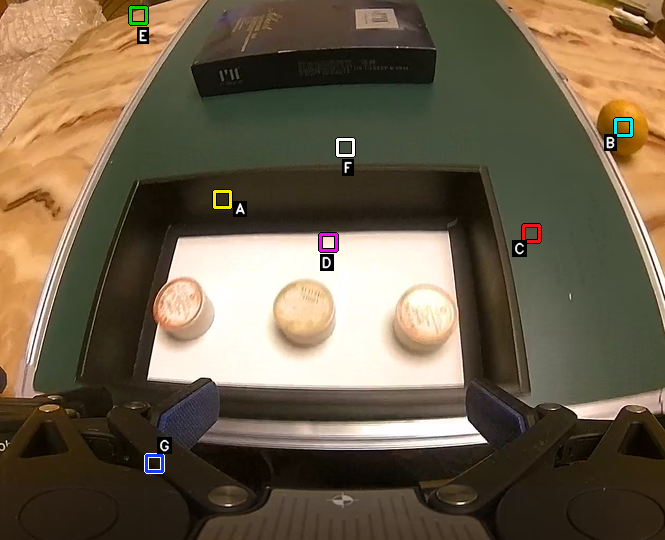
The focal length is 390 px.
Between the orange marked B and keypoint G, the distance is 48.0 centimetres.
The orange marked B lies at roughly 32.3 centimetres from the camera.
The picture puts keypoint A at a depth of 29.8 centimetres.
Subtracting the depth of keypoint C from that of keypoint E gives 38.3 centimetres.
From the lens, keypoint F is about 36.2 centimetres away.
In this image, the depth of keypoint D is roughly 30.6 centimetres.
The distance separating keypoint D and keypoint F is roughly 11.2 centimetres.
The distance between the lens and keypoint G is 6.2 centimetres.
